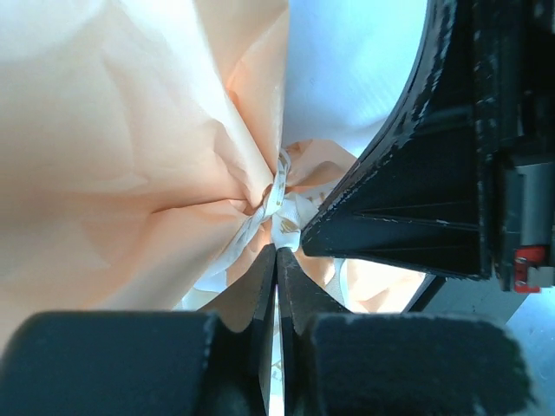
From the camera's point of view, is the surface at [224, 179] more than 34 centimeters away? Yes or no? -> no
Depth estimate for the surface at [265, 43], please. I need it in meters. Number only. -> 0.17
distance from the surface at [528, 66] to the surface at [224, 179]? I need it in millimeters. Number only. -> 127
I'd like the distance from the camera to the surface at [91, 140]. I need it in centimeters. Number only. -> 16
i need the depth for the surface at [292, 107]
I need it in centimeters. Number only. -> 20
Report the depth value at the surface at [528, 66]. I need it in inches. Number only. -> 4
